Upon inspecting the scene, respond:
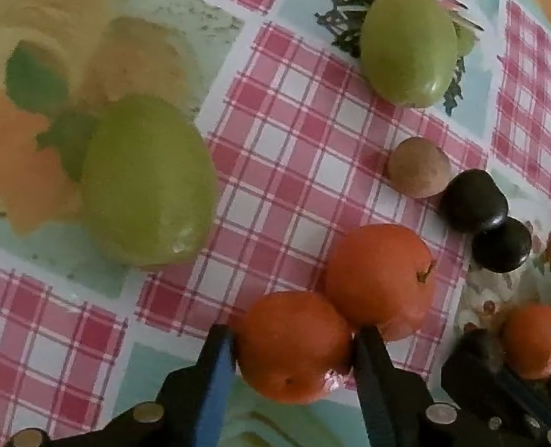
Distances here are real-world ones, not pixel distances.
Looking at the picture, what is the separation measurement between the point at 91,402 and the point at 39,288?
4.1cm

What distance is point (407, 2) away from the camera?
132 mm

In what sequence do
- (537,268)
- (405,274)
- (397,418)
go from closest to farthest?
1. (397,418)
2. (405,274)
3. (537,268)

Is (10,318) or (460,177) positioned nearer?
(10,318)

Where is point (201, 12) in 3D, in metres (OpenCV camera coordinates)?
(-0.029, -0.082, 0.142)

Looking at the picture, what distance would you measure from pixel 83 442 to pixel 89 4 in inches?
5.69

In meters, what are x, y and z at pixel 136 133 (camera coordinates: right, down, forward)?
(-0.037, -0.024, 0.102)

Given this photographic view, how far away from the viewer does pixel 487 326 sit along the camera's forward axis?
173 millimetres

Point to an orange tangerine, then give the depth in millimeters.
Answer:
[293,346], 110 millimeters

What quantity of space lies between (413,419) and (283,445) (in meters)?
0.08

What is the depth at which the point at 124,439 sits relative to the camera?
69 millimetres

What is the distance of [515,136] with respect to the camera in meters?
0.19

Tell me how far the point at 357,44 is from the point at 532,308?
145mm

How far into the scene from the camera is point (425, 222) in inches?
6.49

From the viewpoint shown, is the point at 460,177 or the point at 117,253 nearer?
the point at 117,253

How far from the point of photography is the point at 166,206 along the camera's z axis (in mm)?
102

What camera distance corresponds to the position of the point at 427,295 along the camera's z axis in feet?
0.41

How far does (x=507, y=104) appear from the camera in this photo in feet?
0.62
